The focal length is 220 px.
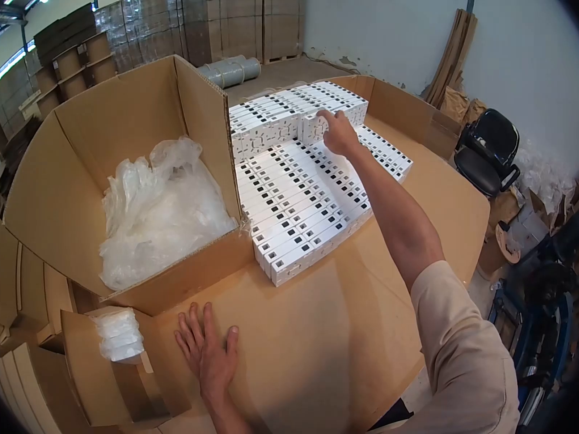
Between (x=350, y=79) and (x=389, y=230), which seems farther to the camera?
(x=350, y=79)

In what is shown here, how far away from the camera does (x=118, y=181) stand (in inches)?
14.13

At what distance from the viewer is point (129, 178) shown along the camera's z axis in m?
0.35

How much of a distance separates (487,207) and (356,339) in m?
0.73

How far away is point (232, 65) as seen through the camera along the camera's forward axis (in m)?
2.52

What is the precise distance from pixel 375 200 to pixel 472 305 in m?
0.24

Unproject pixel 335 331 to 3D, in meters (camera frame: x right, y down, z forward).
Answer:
(0.092, 0.227, 0.393)

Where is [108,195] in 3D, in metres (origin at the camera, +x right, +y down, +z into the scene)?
(-0.412, -0.041, 0.383)

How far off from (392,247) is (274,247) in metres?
0.21

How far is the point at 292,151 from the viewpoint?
1.880 feet

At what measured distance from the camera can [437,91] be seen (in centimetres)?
233.3

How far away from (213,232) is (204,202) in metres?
0.07

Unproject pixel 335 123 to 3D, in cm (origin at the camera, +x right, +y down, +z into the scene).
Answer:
(10.5, -20.7, 46.1)

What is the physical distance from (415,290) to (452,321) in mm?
72

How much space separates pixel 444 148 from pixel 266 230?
1588 mm

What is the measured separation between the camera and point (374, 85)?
0.81 m

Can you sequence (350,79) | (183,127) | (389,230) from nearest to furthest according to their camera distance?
(389,230) < (183,127) < (350,79)

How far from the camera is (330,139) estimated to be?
47.2 cm

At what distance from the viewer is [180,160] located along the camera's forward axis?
1.364 feet

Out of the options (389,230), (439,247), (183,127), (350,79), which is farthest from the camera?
(350,79)

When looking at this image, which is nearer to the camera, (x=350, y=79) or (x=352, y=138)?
(x=352, y=138)

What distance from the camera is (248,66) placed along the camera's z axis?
8.589 feet

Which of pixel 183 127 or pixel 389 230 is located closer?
pixel 389 230
